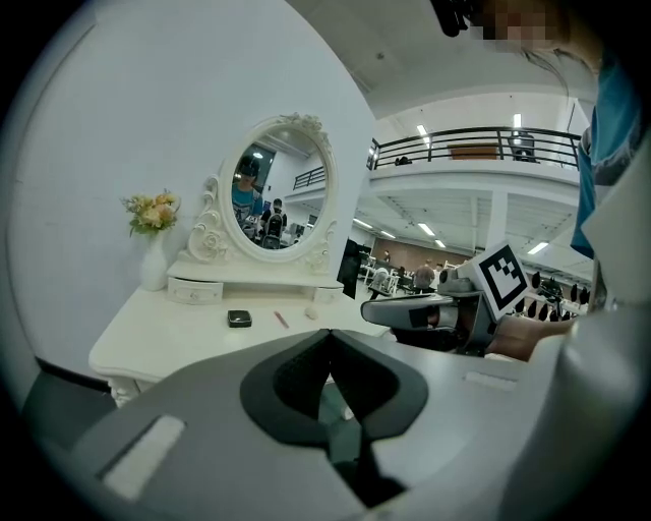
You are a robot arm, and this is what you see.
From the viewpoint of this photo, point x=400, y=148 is 279 cm away.
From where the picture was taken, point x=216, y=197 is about 46 cm away.
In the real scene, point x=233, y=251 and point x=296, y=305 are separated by 34 cm, point to point.
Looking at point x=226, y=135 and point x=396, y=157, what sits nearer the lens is point x=226, y=135.
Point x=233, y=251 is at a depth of 55 cm.
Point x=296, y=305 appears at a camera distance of 61 cm.
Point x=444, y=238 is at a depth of 456 cm.
